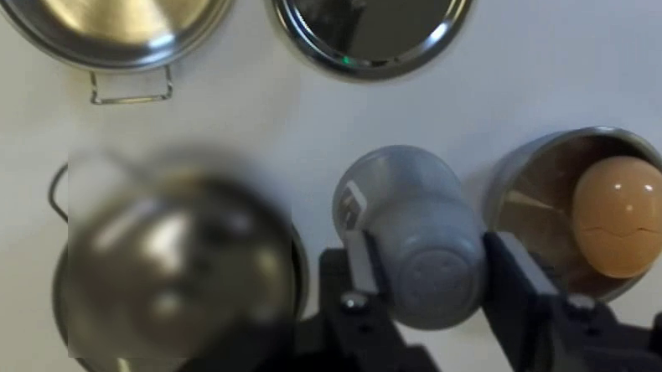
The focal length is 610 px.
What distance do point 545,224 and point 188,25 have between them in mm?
198

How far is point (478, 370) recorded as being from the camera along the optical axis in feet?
1.150

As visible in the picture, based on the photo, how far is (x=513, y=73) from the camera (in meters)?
0.309

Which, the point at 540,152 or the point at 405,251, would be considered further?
the point at 540,152

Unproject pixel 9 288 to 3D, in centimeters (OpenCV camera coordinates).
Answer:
(-15.8, 5.1, 29.7)

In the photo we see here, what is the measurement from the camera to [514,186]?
306mm

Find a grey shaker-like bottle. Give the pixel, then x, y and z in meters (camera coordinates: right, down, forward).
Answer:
[401, 183], at (0.020, -0.001, 0.175)

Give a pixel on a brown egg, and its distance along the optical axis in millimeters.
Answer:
(623, 214), 292 millimeters

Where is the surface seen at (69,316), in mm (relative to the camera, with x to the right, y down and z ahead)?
(-101, 51, 235)

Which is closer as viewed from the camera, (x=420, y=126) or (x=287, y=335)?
(x=287, y=335)

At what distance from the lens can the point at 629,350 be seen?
0.352 feet

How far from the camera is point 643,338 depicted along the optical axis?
12.4cm

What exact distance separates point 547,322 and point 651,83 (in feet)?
0.792

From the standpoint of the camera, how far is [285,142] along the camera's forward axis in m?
0.300

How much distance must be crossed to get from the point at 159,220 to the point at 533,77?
0.197 m

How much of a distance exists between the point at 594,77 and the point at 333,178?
0.463ft

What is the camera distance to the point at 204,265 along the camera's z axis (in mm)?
225

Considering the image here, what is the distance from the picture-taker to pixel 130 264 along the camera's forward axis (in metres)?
0.222

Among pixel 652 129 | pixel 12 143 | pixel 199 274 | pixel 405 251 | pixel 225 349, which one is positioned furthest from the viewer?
pixel 652 129
